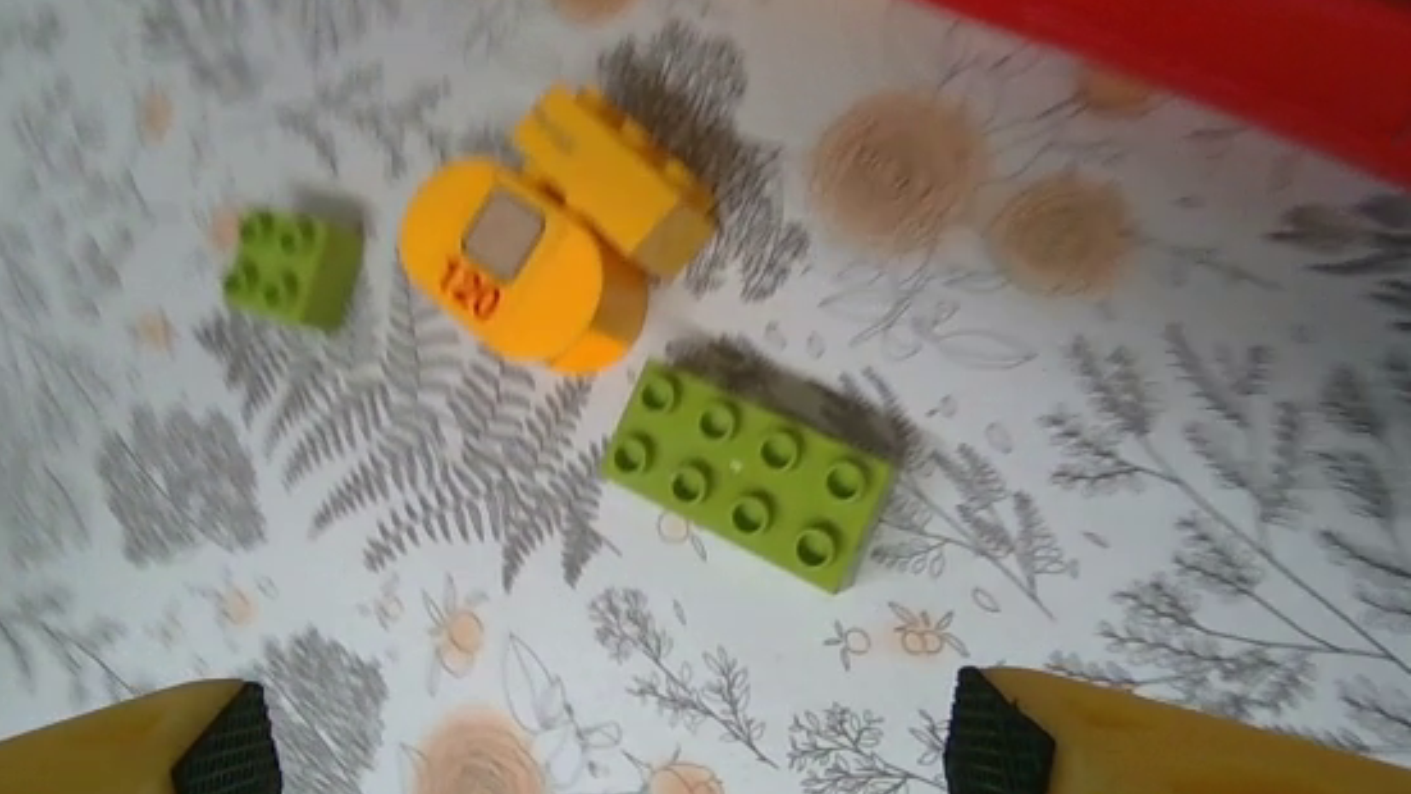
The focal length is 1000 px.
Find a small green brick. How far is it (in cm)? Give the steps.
Position in the image: (293, 267)
Edges: (235, 257), (353, 278)
Span in pixels = sqrt((353 - 235)^2 + (278 - 257)^2) = 120 px
Actual span: about 3.6 cm
Distance from the camera = focal length * actual span / span in pixels = 1000 * 3.6 / 120 = 30.0 cm
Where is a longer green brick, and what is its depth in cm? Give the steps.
Position in the image: (749, 464)
Edges: (622, 418), (869, 532)
Span in pixels = sqrt((869 - 622)^2 + (532 - 418)^2) = 272 px
Actual span: about 6.4 cm
Distance from the camera = focal length * actual span / span in pixels = 1000 * 6.4 / 272 = 23.5 cm
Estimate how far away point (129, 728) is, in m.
0.08
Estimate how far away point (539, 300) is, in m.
0.25
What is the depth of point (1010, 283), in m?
0.23
